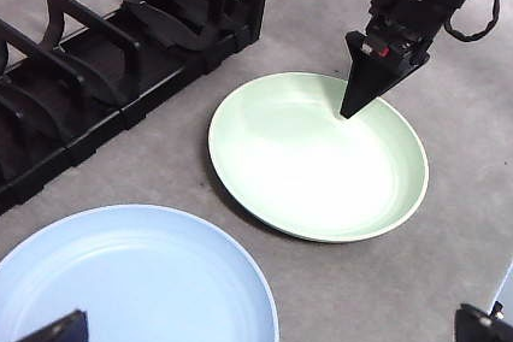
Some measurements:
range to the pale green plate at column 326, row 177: 50.2 cm.
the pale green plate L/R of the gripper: Right.
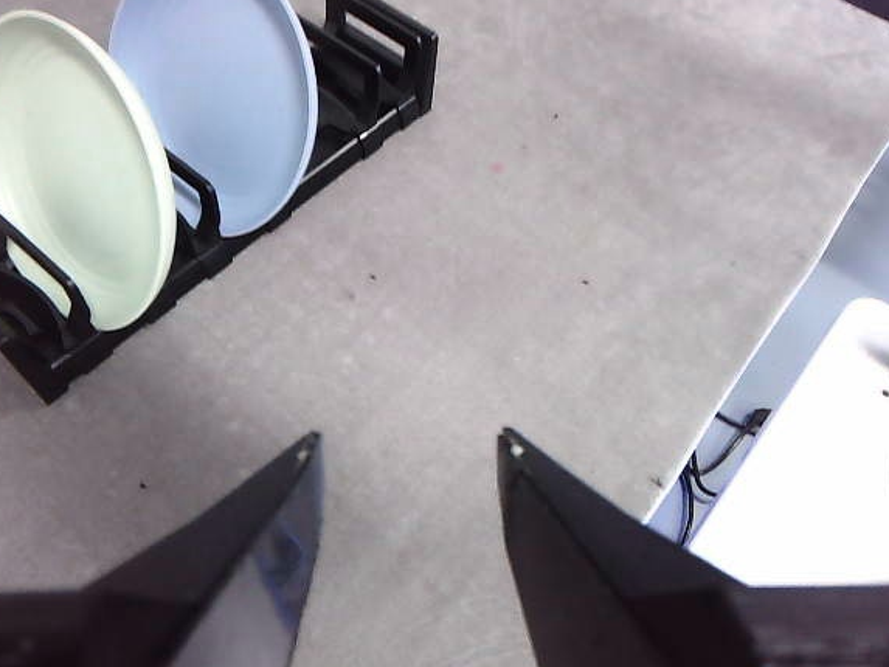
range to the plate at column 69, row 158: 46.9 cm.
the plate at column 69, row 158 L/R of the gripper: Left.
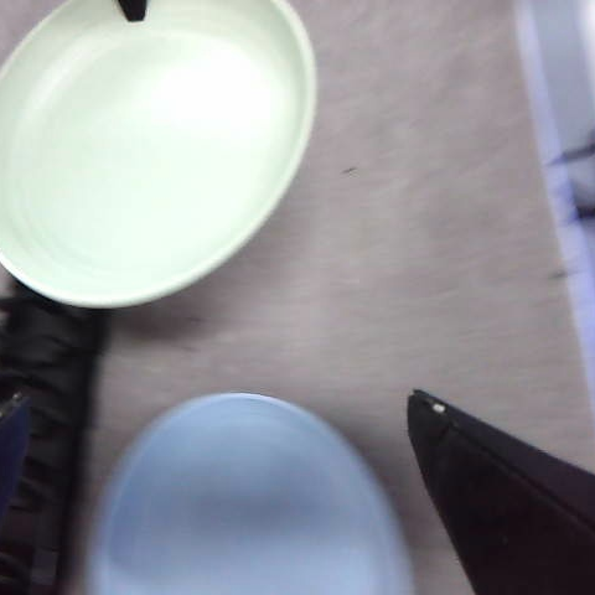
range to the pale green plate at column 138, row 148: 35.6 cm.
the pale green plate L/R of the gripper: Left.
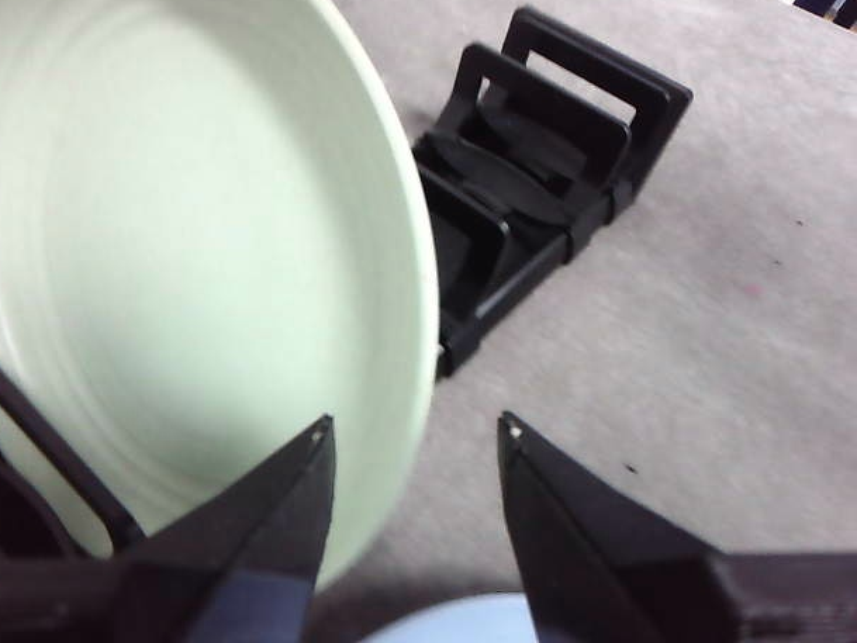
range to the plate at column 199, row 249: 19.8 cm.
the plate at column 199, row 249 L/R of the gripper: Left.
